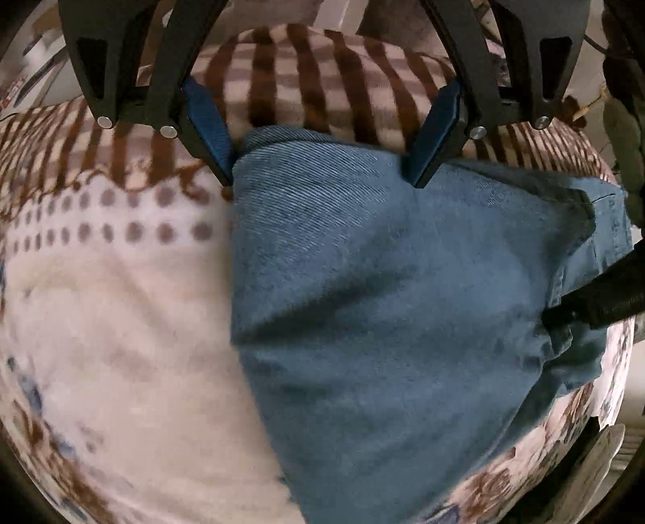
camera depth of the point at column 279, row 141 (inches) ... 3
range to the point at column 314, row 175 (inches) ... 3
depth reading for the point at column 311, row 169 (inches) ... 3
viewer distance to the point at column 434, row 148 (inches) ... 3
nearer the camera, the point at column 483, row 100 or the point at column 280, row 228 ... point at column 483, row 100
